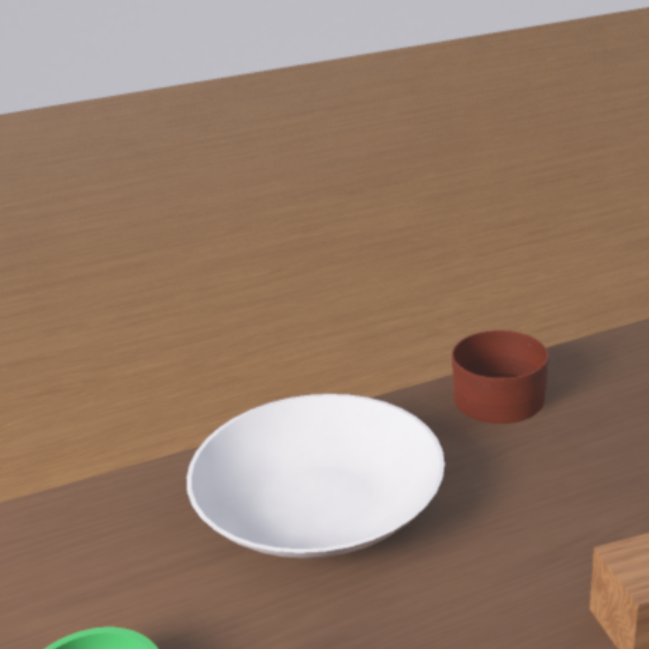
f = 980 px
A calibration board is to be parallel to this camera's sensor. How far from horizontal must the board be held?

Approx. 61 degrees.

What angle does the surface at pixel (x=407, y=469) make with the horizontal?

Approx. 37 degrees.

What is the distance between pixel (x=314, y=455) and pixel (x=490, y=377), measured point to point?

Approx. 15.3 cm.

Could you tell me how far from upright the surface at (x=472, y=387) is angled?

Approx. 1 degree.

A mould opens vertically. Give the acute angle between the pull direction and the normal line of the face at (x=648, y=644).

Approx. 90 degrees.

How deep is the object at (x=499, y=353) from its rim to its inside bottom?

Approx. 4.2 cm.

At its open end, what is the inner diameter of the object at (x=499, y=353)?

Approx. 7.7 cm.

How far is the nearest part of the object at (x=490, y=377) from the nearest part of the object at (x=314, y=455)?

Approx. 6.7 cm.

